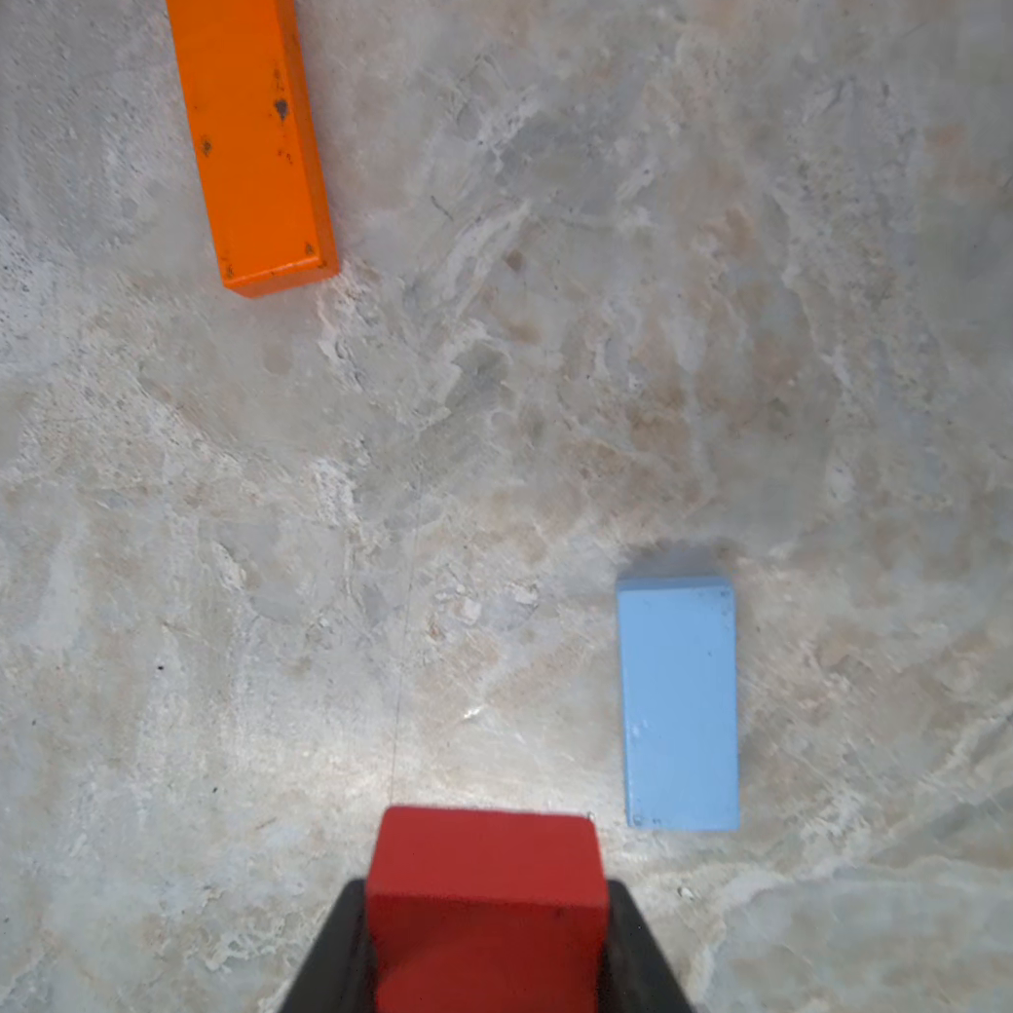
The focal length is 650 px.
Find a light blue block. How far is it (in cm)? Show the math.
Pixel: (680, 705)
Edges: (675, 578), (681, 829)
Apparent span = sqrt((681 - 675)**2 + (829 - 578)**2) = 251 px
True span ~ 6.2 cm
Depth = focal length * true span / apparent span = 650 * 6.2 / 251 = 16.1 cm
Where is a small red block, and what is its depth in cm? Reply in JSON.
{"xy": [485, 963], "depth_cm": 8.1}
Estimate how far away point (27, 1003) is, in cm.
22.9
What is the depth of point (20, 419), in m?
0.201
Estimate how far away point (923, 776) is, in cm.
17.6
